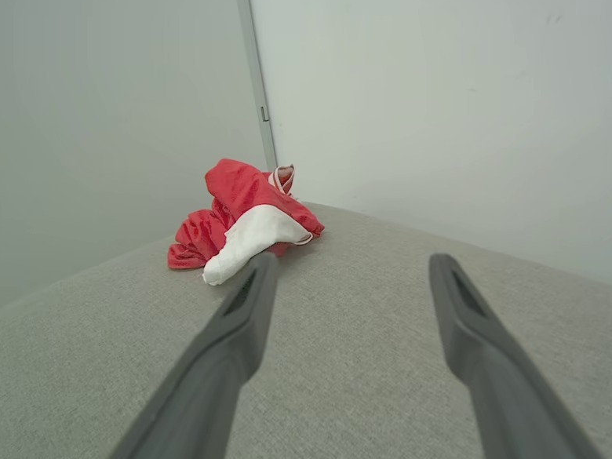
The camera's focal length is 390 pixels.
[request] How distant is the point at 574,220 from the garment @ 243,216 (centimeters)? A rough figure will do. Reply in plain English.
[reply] About 46 cm, straight-line.
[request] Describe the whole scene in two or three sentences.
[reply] A crumpled piece of red and white fabric lies on a plain grey surface near the corner of two pale walls. Two dark grey gripper fingers reach in from the bottom of the view, with nothing between them.
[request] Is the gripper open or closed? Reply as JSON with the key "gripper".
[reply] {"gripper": "open"}
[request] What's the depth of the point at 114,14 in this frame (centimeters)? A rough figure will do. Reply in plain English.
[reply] Somewhere near 75 cm.
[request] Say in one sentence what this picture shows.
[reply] A robot gripper's view of a bunched-up red and white cloth item resting on a grey surface against pale walls.
